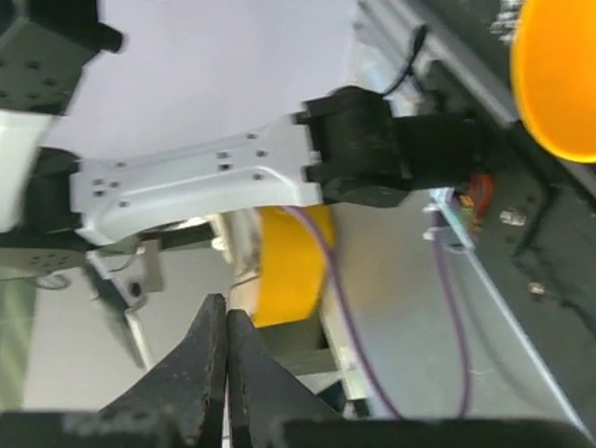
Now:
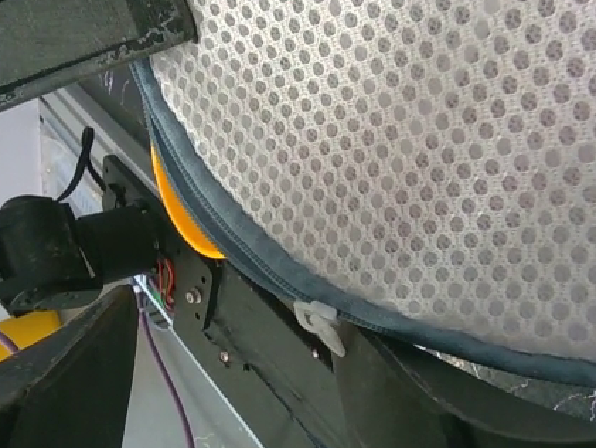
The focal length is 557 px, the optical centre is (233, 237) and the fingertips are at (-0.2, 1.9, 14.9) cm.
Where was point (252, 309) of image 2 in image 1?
[590, 239]
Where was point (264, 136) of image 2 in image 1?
out of view
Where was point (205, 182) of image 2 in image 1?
out of view
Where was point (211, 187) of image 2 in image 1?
out of view
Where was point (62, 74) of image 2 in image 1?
out of view
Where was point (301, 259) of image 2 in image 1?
out of view
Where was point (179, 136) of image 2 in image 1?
out of view
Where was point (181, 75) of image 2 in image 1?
out of view
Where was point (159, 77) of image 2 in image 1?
out of view
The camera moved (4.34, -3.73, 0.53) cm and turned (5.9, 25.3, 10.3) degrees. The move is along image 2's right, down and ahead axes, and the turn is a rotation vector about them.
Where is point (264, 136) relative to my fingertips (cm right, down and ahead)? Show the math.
In image 1: out of view, so can't triangulate
Estimated depth ≈ 12.9 cm
Right of the camera = (x - centre x) × depth / focal length = (264 - 233) × 12.9 / 557 = 0.7 cm
Down from the camera = (y - centre y) × depth / focal length = (136 - 237) × 12.9 / 557 = -2.3 cm
From the fingertips = (right, down, depth) - fingertips = (0.7, -2.3, 12.9) - (-0.2, 1.9, 14.9) = (0.9, -4.2, -2.0) cm
Is that point where the fingertips would close? no
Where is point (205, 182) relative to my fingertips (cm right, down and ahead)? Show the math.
In image 1: out of view, so can't triangulate
Estimated depth ≈ 14.3 cm
Right of the camera = (x - centre x) × depth / focal length = (205 - 233) × 14.3 / 557 = -0.7 cm
Down from the camera = (y - centre y) × depth / focal length = (182 - 237) × 14.3 / 557 = -1.4 cm
From the fingertips = (right, down, depth) - fingertips = (-0.7, -1.4, 14.3) - (-0.2, 1.9, 14.9) = (-0.5, -3.3, -0.6) cm
Is that point where the fingertips would close? no
